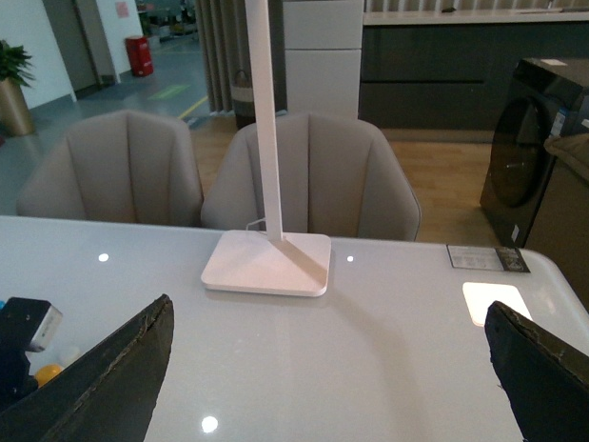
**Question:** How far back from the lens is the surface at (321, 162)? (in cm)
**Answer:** Roughly 90.8 centimetres from the viewpoint.

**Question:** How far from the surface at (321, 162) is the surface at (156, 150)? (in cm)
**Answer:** Around 43.3 centimetres, point to point.

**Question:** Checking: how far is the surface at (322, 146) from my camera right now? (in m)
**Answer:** I'd estimate 0.900 metres.

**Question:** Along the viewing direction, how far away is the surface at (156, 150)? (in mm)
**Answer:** Its depth is about 990 millimetres.

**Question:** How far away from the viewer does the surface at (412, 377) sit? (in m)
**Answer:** It's 0.513 metres away.

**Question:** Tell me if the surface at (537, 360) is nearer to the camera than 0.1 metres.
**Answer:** yep

